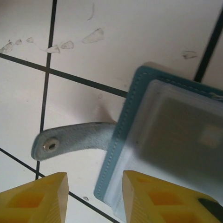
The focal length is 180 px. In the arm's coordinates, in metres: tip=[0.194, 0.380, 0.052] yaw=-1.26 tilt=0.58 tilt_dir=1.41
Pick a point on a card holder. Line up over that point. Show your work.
Card holder: at (175, 130)
Spot straight below the gripper: (119, 156)
Error right in the image ~ 0.033 m
Error up in the image ~ 0.023 m
Image right, in the arm's axes = (cos(yaw), sin(yaw)) = (cos(-1.26), sin(-1.26)) = (0.306, -0.952)
Image up, in the arm's axes = (-sin(yaw), cos(yaw)) = (0.952, 0.306)
Move = error right * image right + error up * image up = 0.033 * (0.306, -0.952) + 0.023 * (0.952, 0.306) = (0.032, -0.024) m
Target = tip + move = (0.194, 0.380) + (0.032, -0.024) = (0.226, 0.356) m
Length of the move = sqrt(0.032**2 + (-0.024)**2) = 0.040 m
Lined up to begin with (within 0.02 m)? 0.040 >= 0.02, so no
